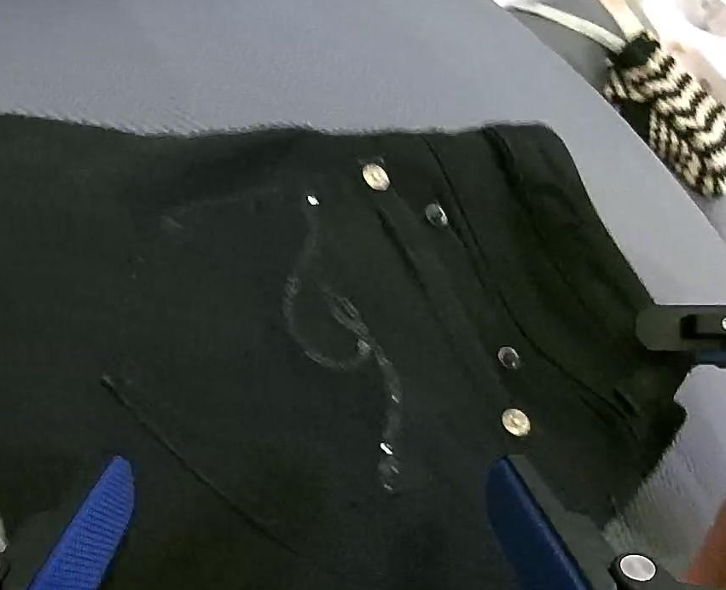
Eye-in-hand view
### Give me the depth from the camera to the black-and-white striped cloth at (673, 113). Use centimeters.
Looks like 66.8 cm.

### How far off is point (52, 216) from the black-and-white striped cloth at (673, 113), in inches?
About 31.9 in, straight-line.

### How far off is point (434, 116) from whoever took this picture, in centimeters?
Its depth is about 35.8 cm.

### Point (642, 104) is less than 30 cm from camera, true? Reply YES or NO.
NO

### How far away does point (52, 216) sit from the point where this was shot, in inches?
Depth: 7.1 in.

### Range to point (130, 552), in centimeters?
13.3 cm, roughly.

